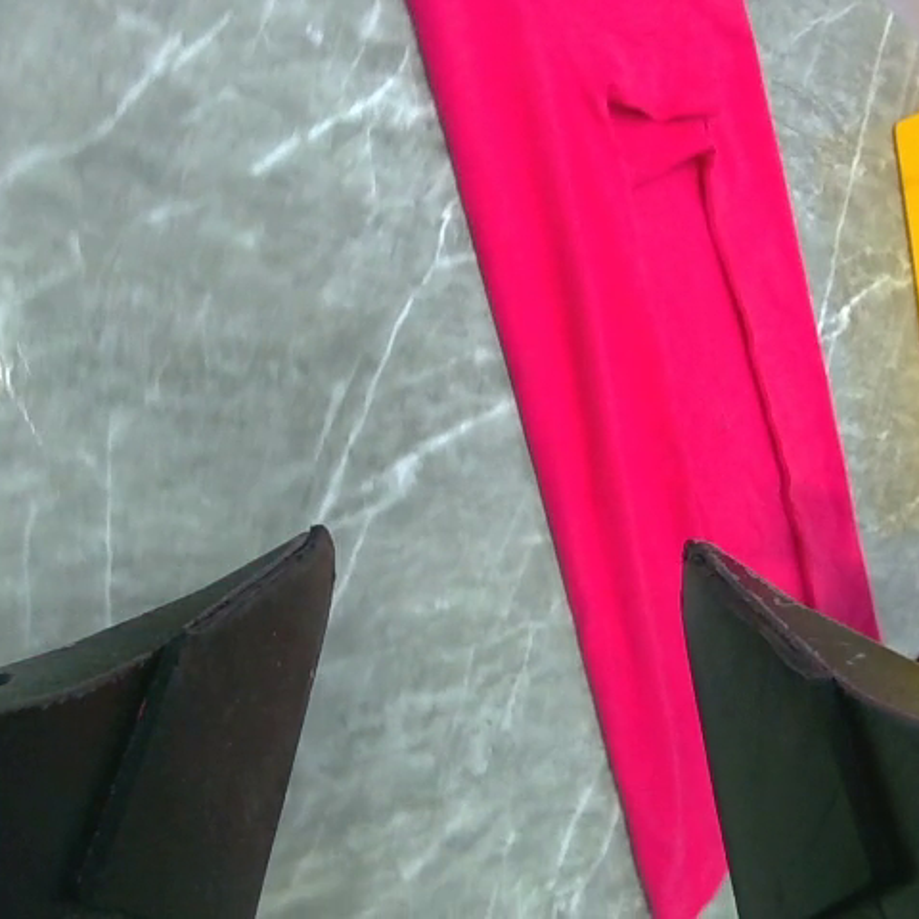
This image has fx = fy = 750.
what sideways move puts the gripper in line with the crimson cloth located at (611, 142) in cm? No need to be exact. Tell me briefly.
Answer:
4 cm to the right or so.
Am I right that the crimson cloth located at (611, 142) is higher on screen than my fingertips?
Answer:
Yes.
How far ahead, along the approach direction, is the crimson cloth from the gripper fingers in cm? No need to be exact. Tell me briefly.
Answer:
29 cm ahead.
